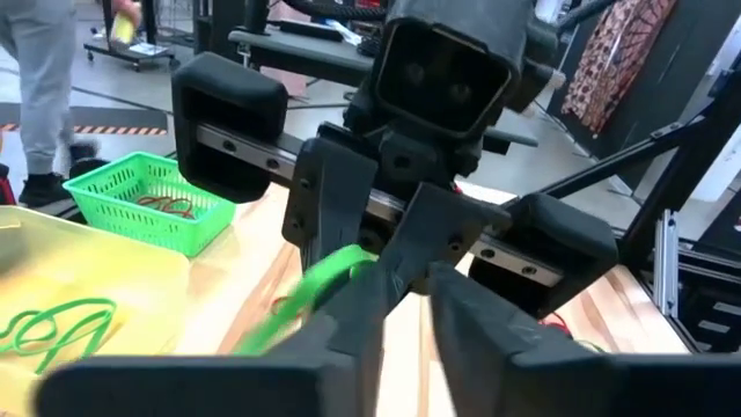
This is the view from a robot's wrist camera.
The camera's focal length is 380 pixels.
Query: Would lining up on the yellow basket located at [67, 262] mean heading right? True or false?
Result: false
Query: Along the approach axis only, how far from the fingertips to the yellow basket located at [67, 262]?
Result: About 20.6 centimetres, forward only.
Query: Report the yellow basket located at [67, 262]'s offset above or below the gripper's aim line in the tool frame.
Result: Move 10.4 centimetres down.
